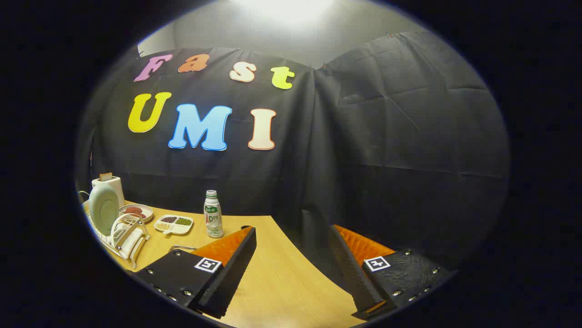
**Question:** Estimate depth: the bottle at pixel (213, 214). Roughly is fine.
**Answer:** 43 cm

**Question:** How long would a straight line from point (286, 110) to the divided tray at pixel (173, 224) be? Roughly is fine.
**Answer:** 103 cm

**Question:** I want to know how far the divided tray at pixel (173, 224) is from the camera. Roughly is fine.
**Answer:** 38 cm

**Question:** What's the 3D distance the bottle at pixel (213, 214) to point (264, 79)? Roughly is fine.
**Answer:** 106 cm

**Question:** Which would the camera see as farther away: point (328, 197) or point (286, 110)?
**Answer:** point (286, 110)

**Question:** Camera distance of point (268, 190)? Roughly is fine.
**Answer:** 93 cm

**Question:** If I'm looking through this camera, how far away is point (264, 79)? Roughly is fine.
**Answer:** 90 cm

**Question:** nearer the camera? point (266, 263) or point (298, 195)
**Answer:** point (266, 263)

